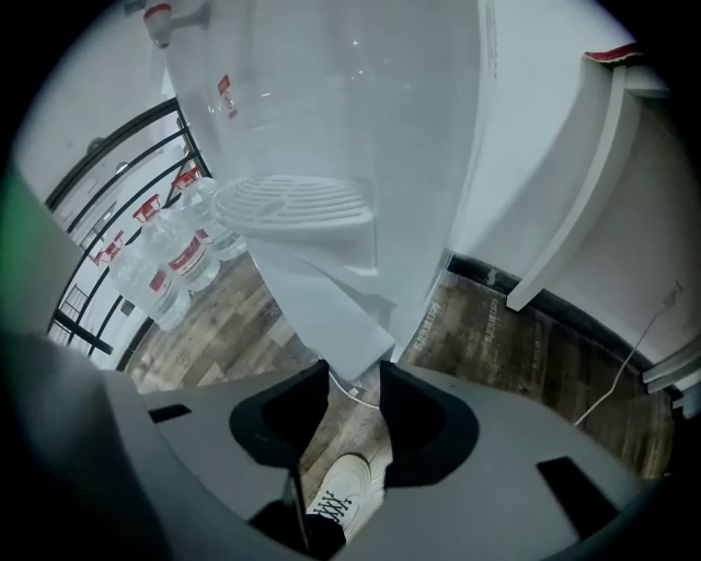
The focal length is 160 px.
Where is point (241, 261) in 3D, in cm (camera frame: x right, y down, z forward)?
(-62.3, -12.5, 82.5)

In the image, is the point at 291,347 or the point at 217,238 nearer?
the point at 291,347

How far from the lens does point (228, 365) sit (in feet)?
1.566

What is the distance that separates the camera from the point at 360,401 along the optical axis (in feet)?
1.237

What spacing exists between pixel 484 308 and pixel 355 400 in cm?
50.6

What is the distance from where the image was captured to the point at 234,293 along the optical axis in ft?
2.252

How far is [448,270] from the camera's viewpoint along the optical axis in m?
0.573

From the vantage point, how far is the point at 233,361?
48.6 centimetres

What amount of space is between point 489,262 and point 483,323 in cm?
20.4

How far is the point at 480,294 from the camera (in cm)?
50.0

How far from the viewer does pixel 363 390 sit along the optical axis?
0.396 meters

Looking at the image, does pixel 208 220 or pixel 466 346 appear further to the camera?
pixel 208 220

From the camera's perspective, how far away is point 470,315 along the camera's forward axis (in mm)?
468

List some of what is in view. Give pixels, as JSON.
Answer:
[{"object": "cabinet door", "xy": [329, 301]}, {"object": "shoe", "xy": [344, 482]}, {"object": "white cable", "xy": [349, 396]}]

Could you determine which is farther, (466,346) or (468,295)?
(468,295)

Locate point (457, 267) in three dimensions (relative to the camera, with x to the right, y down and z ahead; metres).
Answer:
(0.389, -0.057, 0.543)

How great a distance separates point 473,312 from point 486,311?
53 millimetres

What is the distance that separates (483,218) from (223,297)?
3.536 ft
